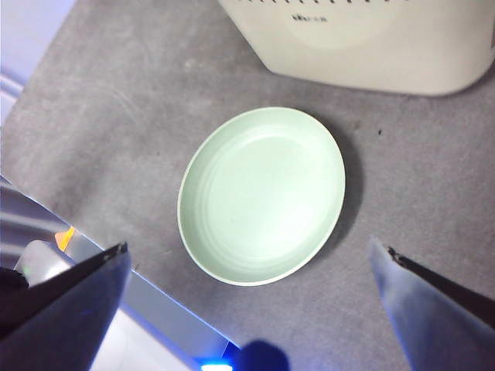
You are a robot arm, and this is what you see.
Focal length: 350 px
Is the toaster at (x=363, y=39) further left than the gripper is? (Y/N)
N
If we only count the gripper's forward direction, how far is the toaster at (x=363, y=39) from the fingertips? Tell me briefly.
Around 7.5 inches to go.
how far till the fingertips are even with the plate at (x=262, y=195)
Tell me briefly.
Something like 9.5 inches.
Lateral shift needed to align the end effector with the plate at (x=262, y=195)? Tell me briefly.
Around 0.4 inches to the right.
The toaster at (x=363, y=39): how far above or below the gripper axis, as the wrist camera sees it? Tell me briefly.
About 3.1 inches up.
